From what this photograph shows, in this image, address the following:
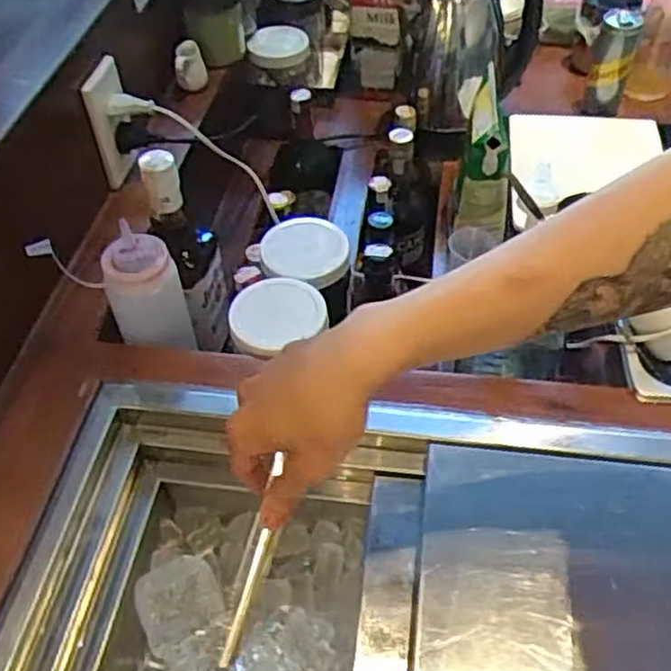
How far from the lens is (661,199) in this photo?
0.35 metres

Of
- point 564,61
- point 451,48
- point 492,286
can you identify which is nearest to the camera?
point 492,286

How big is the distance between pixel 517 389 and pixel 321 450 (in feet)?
0.83

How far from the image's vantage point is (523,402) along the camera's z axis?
585 millimetres

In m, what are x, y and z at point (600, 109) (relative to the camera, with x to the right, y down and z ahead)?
(0.405, -0.346, 1.090)

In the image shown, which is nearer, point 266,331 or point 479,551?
point 479,551

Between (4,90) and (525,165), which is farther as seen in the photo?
(525,165)

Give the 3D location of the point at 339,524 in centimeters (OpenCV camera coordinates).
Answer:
(0.3, 16.0, 60.5)

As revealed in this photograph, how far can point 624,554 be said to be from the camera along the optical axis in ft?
1.63

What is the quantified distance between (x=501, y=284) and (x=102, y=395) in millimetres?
369

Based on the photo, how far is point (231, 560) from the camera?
2.028 feet

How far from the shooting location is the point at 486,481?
21.20 inches

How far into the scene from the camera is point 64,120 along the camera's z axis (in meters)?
0.72

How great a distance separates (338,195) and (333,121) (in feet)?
0.63

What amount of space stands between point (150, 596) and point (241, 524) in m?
0.09

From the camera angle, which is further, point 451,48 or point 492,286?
point 451,48

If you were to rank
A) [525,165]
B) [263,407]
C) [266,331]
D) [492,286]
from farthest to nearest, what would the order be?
1. [525,165]
2. [266,331]
3. [263,407]
4. [492,286]

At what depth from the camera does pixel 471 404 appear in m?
0.59

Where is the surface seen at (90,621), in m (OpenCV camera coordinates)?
(-0.176, 0.205, 0.513)

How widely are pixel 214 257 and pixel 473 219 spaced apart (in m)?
0.32

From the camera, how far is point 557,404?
584 millimetres

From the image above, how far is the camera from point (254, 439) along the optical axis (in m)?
0.41

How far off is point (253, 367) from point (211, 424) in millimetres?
67
